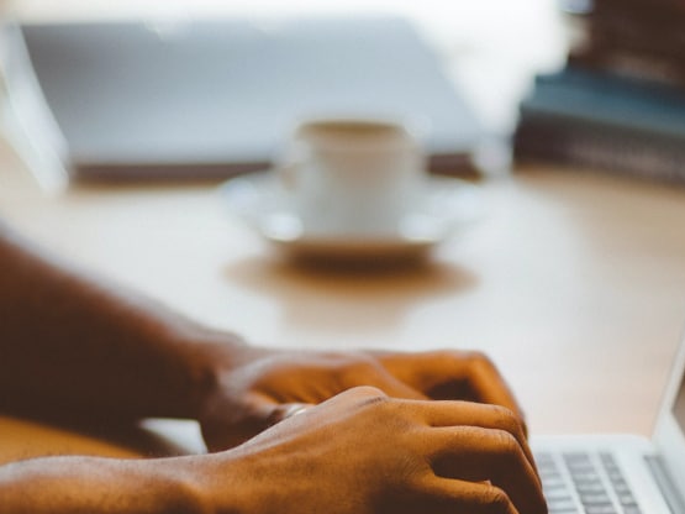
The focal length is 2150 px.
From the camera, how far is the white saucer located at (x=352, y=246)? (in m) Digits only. 1.32
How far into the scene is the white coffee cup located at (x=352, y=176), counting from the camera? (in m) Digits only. 1.33
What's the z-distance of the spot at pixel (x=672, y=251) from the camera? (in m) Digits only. 1.39
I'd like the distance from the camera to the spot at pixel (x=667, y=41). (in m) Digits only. 1.55
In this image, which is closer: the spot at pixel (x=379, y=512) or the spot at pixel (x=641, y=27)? spot at pixel (x=379, y=512)
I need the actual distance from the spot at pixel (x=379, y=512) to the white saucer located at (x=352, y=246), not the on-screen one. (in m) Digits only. 0.51
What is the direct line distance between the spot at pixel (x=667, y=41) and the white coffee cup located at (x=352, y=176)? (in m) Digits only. 0.33
